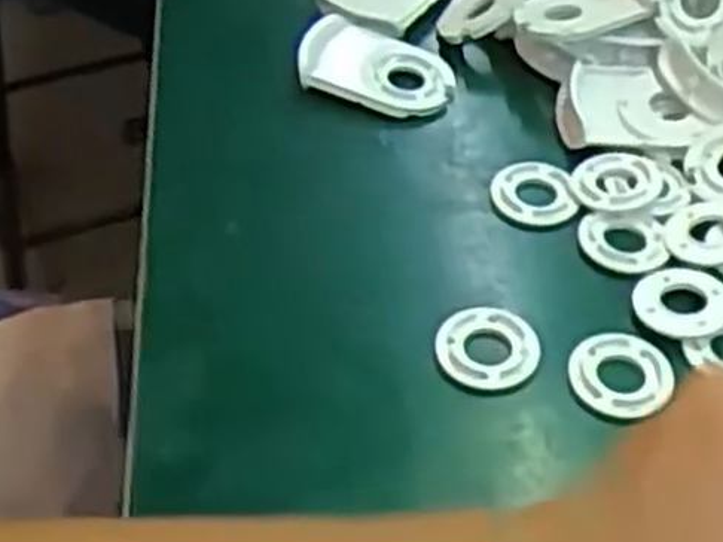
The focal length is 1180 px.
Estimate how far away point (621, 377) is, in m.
0.511
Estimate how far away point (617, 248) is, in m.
0.572
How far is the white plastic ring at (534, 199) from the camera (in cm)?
59.6
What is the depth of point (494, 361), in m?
0.515
